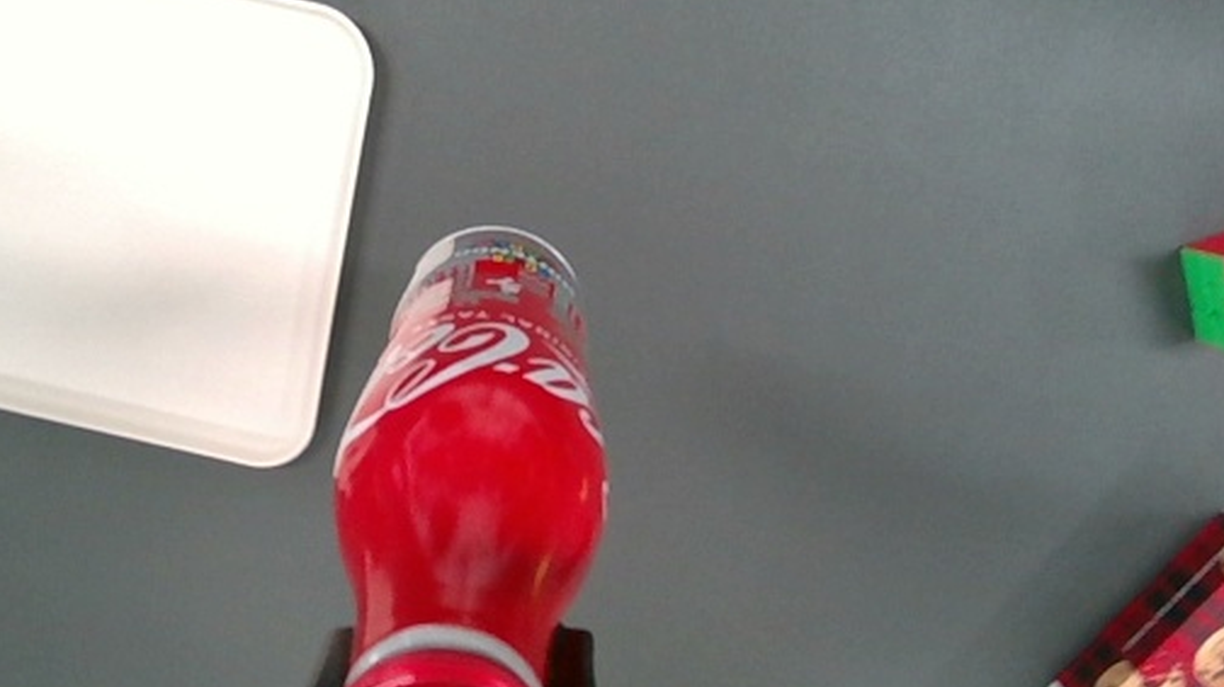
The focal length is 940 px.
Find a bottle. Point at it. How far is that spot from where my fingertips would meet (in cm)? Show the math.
Where the fingertips would meet: at (448, 681), depth ≈ 15.5 cm
Bottle: at (472, 486), depth ≈ 15.1 cm
Ahead = object depth − fingertip depth = 15.1 − 15.5 = -0.4 cm
Right of the fingertips ≈ 0.4 cm
Down from the fingertips ≈ -3.3 cm
Total distance = √(ahead² + right² + down²) = √((-0.4)² + 0.4² + (-3.3)²) = 3.3 cm
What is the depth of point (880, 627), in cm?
58.2
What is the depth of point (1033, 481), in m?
0.552
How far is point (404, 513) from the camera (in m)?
0.150
